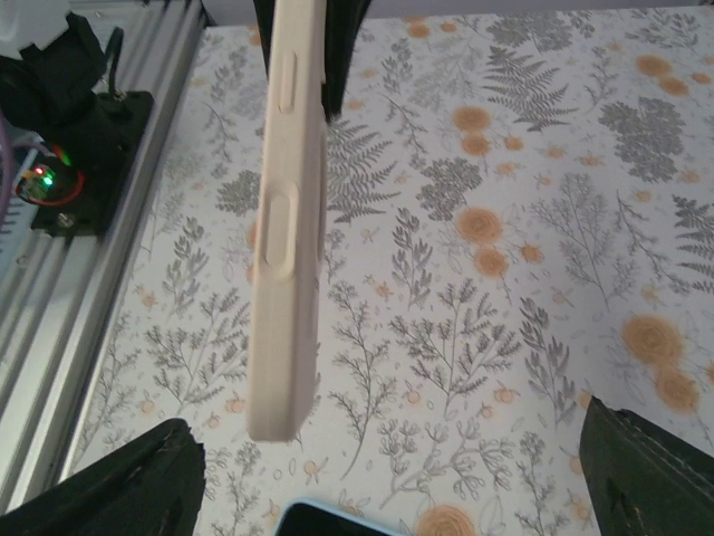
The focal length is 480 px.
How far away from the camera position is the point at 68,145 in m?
0.47

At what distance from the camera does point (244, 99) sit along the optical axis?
22.26 inches

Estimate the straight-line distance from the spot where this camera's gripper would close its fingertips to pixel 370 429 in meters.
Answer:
0.27

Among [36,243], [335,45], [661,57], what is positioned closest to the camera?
[335,45]

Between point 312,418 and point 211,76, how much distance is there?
0.44m

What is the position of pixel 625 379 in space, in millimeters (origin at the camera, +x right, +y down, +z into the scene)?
(205, 85, 349)

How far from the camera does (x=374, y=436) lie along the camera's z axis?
0.35m

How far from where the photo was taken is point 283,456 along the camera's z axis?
34.6 centimetres

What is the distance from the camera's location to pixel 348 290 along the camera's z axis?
41.5 cm

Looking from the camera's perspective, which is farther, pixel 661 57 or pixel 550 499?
pixel 661 57

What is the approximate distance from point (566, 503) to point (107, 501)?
1.056 ft

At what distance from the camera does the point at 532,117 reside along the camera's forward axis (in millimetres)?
510

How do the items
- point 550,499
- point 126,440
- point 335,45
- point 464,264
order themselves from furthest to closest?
point 464,264, point 126,440, point 550,499, point 335,45

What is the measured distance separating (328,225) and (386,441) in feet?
0.67

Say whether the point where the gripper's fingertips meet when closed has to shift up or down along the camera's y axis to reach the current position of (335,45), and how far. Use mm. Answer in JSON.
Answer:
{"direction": "up", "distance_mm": 105}

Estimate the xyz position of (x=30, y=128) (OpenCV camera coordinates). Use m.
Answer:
(-0.287, -0.123, 0.442)

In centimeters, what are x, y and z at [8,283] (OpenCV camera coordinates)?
(-30.9, 1.3, 44.6)

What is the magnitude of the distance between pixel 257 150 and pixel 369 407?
0.30 metres

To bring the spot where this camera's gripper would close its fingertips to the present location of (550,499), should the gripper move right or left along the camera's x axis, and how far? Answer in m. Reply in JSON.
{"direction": "right", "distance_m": 0.122}

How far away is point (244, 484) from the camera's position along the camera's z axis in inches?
13.31

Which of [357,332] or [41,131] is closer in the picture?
[357,332]

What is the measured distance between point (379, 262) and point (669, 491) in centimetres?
36.2

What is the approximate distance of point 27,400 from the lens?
15.17 inches

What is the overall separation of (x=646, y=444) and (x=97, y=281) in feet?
1.51

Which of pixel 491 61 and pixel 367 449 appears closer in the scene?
pixel 367 449

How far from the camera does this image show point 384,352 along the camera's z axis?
1.250 ft

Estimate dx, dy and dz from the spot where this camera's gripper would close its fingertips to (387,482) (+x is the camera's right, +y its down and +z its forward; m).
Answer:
(0.013, 0.114, 0.234)
